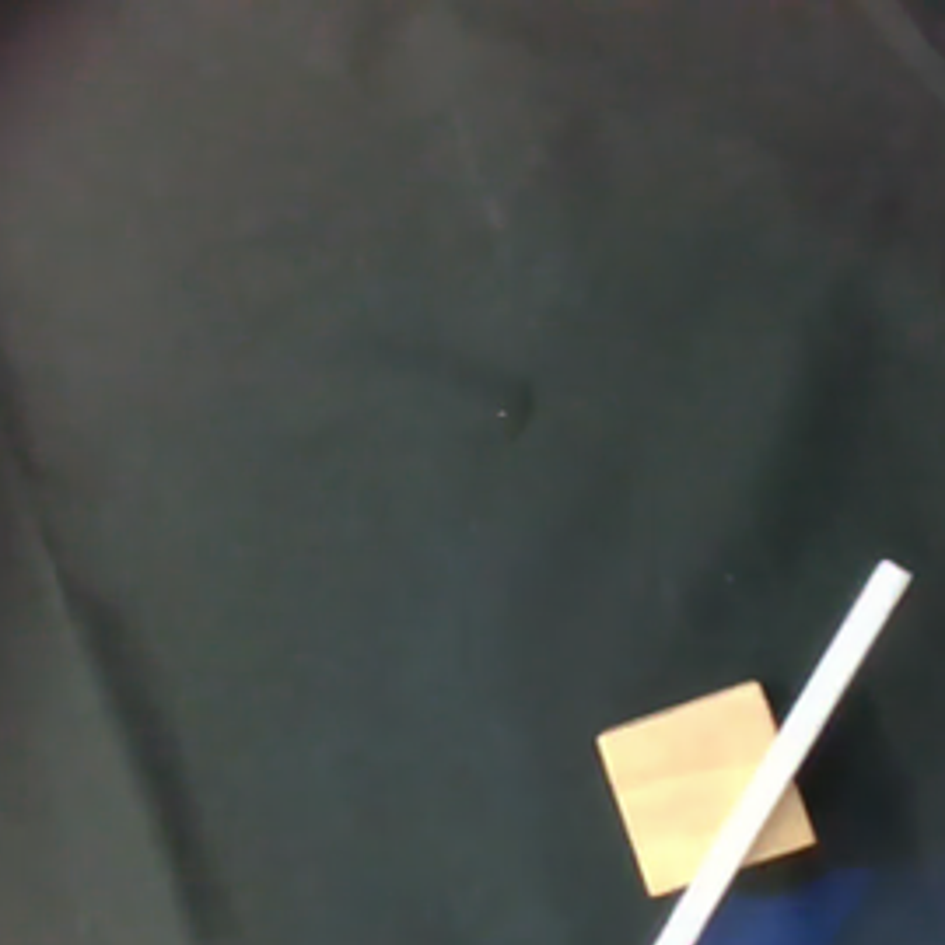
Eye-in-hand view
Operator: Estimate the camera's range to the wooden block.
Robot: About 272 millimeters
